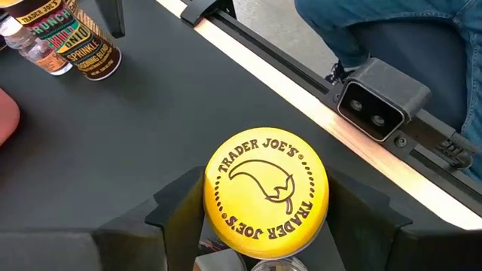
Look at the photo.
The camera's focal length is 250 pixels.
(1) Lining up with the taller jar at pixel (86, 38) — what's the left/right and up/down move for the gripper? Reply in plain English.
Solution: Approximately 16.4 cm to the left and 6.7 cm up.
(2) does the yellow-lidded jar at pixel (266, 190) fall within 3.8 cm of gripper tips
True or false?
Solution: true
